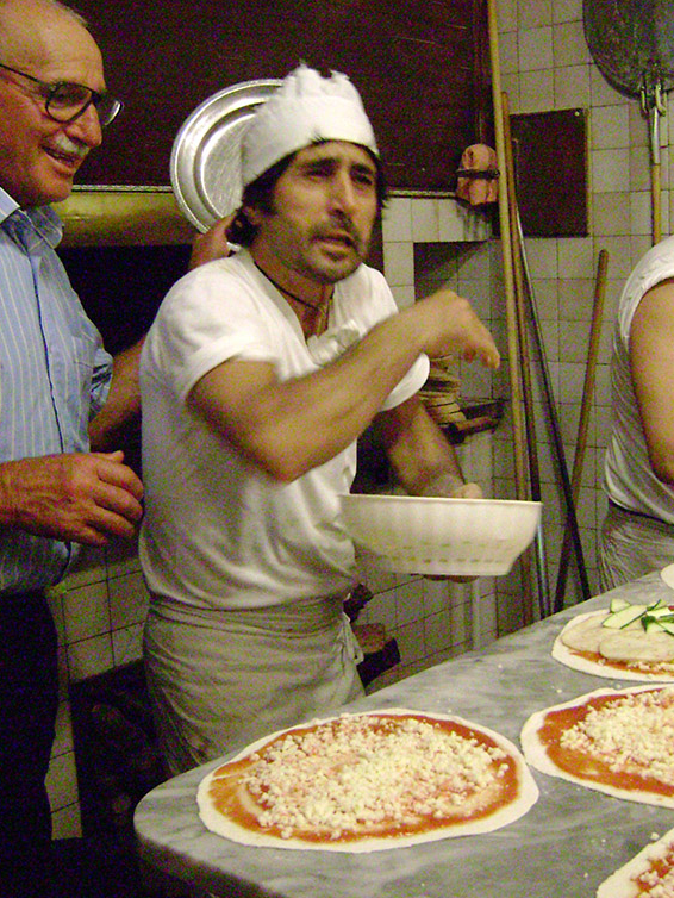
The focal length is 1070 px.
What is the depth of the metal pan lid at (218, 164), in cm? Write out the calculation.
Edges: (251, 80), (199, 231)
Physical size ≈ 38.6 cm
Apparent size = sqrt((251 - 199)^2 + (231 - 80)^2) = 160 px
Distance = focal length * physical size / apparent size = 1070 * 38.6 / 160 = 258.1 cm
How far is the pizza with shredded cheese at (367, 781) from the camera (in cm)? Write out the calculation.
Edges: (197, 802), (525, 762)
Physical size ≈ 38.4 cm
Apparent size = sqrt((525 - 197)^2 + (802 - 762)^2) = 330 px
Distance = focal length * physical size / apparent size = 1070 * 38.4 / 330 = 124.5 cm
